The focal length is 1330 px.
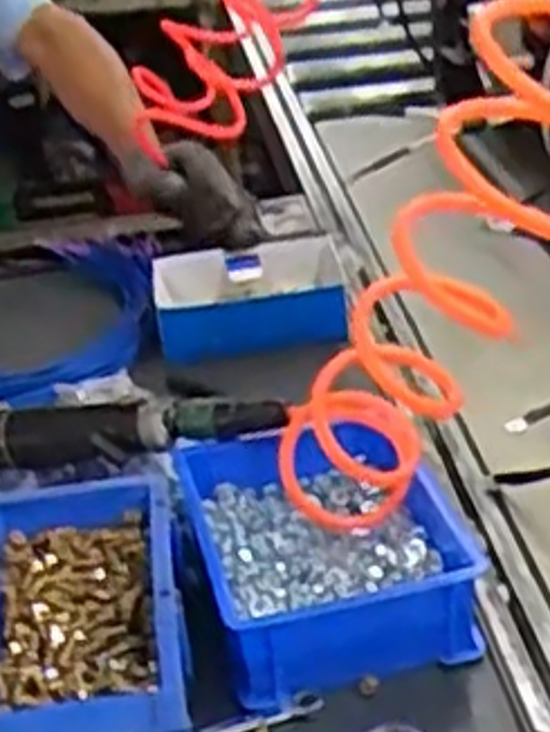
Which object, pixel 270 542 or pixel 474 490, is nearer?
pixel 270 542

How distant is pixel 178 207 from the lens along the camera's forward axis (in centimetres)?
130.7

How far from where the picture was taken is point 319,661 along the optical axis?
0.721m

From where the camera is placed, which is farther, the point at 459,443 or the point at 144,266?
the point at 144,266

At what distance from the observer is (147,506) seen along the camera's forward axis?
2.589 ft

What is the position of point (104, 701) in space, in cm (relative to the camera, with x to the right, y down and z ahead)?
(-9.0, 17.6, 68.6)

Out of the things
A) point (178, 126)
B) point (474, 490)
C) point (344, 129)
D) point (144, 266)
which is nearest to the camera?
point (474, 490)

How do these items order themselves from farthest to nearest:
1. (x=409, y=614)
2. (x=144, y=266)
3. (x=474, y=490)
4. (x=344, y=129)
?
(x=344, y=129) > (x=144, y=266) > (x=474, y=490) > (x=409, y=614)

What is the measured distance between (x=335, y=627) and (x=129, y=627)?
0.119 metres

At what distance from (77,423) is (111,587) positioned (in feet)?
0.553

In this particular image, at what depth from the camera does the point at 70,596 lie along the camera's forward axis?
0.770m

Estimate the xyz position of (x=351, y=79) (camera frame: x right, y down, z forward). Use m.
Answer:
(0.112, -0.409, 1.983)

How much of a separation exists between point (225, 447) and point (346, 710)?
0.212 meters

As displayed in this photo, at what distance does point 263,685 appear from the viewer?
724mm

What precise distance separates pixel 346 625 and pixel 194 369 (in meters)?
0.440

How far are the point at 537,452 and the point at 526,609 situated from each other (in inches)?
4.62

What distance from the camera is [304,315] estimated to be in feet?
3.635

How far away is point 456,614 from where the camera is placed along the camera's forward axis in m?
0.722

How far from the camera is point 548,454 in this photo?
0.856m

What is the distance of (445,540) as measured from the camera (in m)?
0.771

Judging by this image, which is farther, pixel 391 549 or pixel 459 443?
pixel 459 443

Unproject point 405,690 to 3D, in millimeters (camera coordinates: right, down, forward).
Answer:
(73, 181, 726)

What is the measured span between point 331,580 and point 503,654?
10.9 cm
